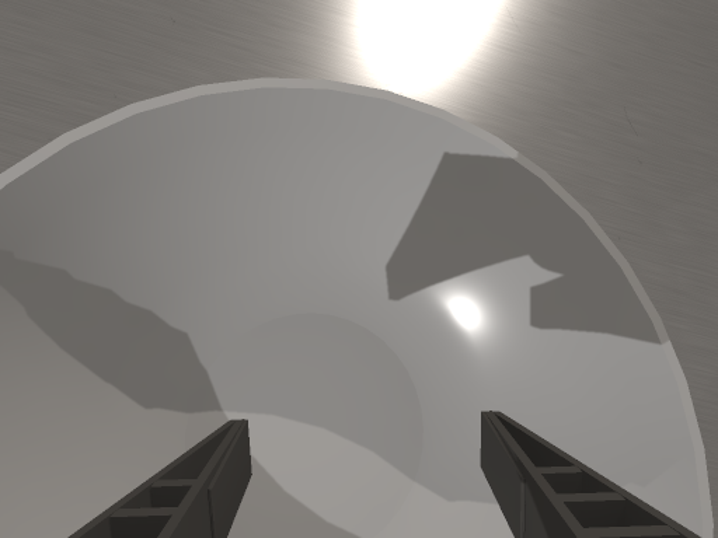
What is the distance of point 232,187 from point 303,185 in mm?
23

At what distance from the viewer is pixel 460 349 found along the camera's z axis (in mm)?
150

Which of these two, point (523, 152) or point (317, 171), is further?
point (523, 152)

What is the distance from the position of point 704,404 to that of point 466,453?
0.360 feet

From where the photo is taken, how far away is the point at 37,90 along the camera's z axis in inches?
6.31

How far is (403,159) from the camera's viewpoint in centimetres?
13.0

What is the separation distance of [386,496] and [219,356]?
7.4 centimetres

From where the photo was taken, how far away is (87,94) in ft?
0.535

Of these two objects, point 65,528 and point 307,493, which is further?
point 307,493

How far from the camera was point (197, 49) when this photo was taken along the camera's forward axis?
17.5 centimetres

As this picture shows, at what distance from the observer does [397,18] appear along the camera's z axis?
0.196 m

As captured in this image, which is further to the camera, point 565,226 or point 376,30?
point 376,30

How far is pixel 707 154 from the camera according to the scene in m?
0.206

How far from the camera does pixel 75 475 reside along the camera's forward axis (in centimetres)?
11.8

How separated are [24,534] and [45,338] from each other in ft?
0.162

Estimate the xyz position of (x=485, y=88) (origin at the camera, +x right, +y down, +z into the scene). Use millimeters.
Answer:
(59, -84, 194)

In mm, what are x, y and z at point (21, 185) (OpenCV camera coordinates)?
(-79, -19, 97)
